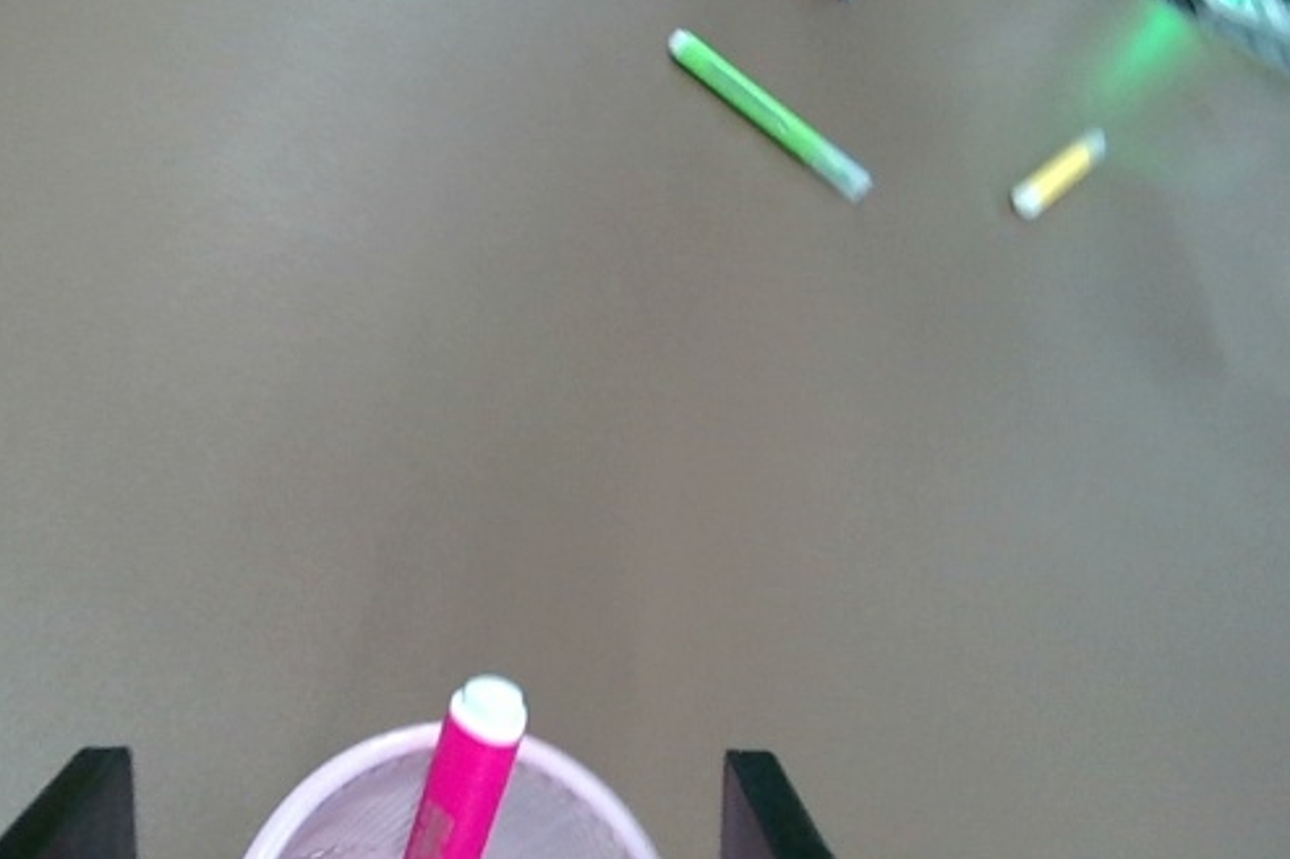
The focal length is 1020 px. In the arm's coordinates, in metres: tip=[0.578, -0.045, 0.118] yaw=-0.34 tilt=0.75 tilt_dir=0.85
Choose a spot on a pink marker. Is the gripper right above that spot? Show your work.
Pink marker: at (484, 724)
Spot straight below the gripper: (339, 856)
Offset right in the image ≈ 0.013 m
Offset up in the image ≈ 0.012 m
Image right, in the arm's axes = (cos(yaw), sin(yaw)) = (cos(-0.34), sin(-0.34)) = (0.943, -0.333)
Image up, in the arm's axes = (-sin(yaw), cos(yaw)) = (0.333, 0.943)
Move = offset right * image right + offset up * image up = 0.013 * (0.943, -0.333) + 0.012 * (0.333, 0.943) = (0.016, 0.007) m
New position = tip + move = (0.578, -0.045) + (0.016, 0.007) = (0.594, -0.038) m
Length of the move = sqrt(0.016^2 + 0.007^2) = 0.017 m
Lined up (within 0.02 m)? 0.017 < 0.02, so yes
